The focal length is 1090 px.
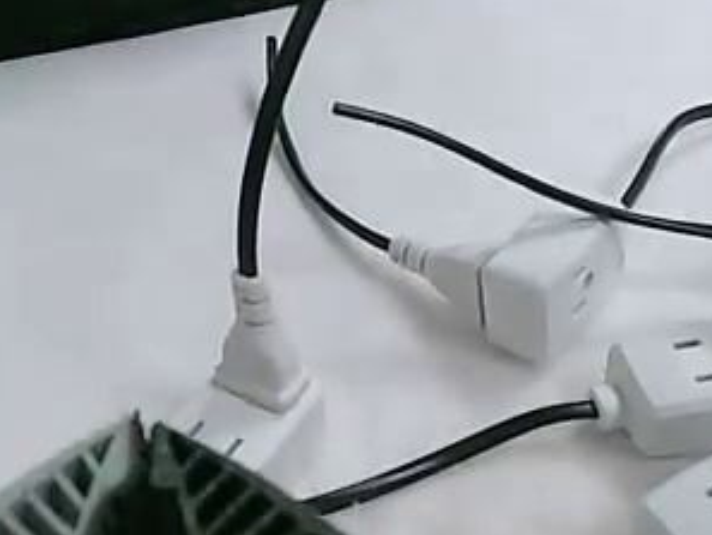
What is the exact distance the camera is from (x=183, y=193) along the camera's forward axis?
0.314m

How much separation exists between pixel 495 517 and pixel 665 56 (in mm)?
172

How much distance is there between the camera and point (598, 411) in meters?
0.262

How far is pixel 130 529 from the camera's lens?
11.8 centimetres

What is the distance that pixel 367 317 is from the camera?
28.4cm

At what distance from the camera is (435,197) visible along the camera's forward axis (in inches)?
12.33

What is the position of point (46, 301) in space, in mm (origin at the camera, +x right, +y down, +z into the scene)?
(-83, 9, 286)

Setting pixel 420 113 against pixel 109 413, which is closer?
pixel 109 413

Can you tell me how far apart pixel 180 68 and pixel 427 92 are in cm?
8.0

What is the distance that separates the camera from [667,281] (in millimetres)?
293

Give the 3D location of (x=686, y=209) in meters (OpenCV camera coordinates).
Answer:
(0.087, -0.016, 0.310)

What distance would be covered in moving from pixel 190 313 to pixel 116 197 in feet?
0.165

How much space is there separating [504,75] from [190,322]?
13.2 cm

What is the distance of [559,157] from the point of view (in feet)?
1.059

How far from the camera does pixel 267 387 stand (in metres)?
0.251

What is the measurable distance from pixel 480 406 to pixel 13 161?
0.158 metres

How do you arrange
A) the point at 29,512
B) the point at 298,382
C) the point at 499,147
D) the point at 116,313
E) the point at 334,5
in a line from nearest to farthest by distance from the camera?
the point at 29,512 → the point at 298,382 → the point at 116,313 → the point at 499,147 → the point at 334,5

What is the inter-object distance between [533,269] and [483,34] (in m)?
0.116

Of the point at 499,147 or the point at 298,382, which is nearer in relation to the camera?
the point at 298,382

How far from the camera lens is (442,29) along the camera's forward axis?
363 mm

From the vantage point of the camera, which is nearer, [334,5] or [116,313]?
[116,313]

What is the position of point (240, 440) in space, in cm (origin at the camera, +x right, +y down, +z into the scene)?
(-2.6, 3.9, 24.7)

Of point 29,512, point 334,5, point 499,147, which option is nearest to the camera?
point 29,512
